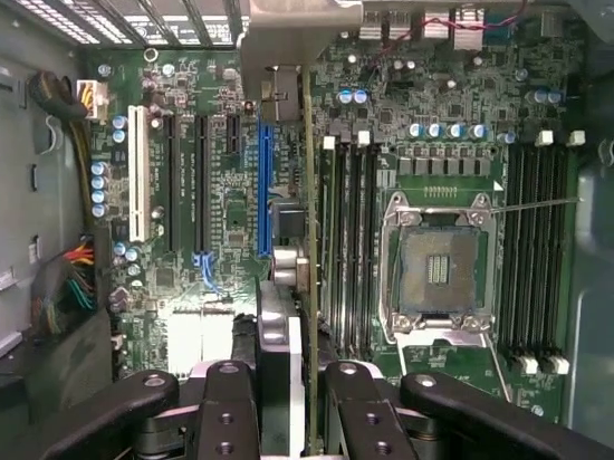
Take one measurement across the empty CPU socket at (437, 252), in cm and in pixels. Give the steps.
True size ≈ 8.7 cm
Edges: (434, 338), (440, 205)
Size in pixels = √((440 − 434)² + (338 − 205)²) = 133 px
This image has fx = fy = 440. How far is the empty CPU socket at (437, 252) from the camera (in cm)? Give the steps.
Distance from the camera = focal length × true size ÷ size in pixels = 440 × 8.7 ÷ 133 = 28.8 cm
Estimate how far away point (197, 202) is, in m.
0.289
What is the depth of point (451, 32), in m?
0.255
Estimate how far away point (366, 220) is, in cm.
28.9
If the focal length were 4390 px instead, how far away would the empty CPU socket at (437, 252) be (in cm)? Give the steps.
Distance from the camera = focal length × true size ÷ size in pixels = 4390 × 8.7 ÷ 133 = 287.2 cm
